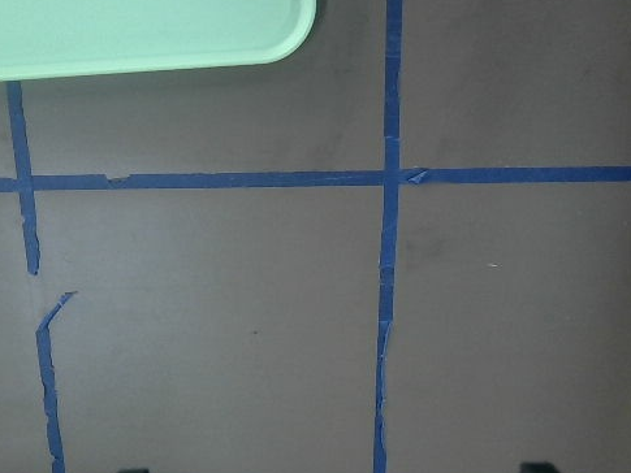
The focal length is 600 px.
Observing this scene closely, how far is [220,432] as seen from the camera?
44.4 cm

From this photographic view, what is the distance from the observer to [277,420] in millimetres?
444

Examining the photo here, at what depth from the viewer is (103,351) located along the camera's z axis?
0.42 m

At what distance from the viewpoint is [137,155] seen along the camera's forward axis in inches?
15.55

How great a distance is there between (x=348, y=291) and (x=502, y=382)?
0.444 feet

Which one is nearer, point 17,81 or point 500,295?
point 17,81

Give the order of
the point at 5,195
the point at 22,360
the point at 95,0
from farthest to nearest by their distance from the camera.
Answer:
the point at 22,360, the point at 5,195, the point at 95,0

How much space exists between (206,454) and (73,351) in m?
0.12

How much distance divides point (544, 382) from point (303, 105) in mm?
266

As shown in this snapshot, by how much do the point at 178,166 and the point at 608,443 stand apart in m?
0.38

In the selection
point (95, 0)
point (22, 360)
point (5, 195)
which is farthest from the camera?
point (22, 360)

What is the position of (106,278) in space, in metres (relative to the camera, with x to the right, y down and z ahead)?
(-0.146, 0.029, 0.413)

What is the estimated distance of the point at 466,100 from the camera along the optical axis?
39.9 centimetres

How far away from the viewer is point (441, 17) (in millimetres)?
387

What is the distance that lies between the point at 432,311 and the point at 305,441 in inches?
5.40

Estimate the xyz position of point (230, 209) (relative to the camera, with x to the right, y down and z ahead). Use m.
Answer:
(-0.057, -0.018, 0.407)

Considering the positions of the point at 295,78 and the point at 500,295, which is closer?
the point at 295,78

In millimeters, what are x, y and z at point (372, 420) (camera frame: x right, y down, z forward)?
(43, 138, 448)

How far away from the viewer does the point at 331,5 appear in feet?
1.25

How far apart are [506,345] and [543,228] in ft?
0.29

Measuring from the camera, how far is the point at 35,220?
0.40 metres

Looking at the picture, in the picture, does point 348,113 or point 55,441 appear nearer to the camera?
point 348,113

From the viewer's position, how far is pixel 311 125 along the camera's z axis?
1.303 feet
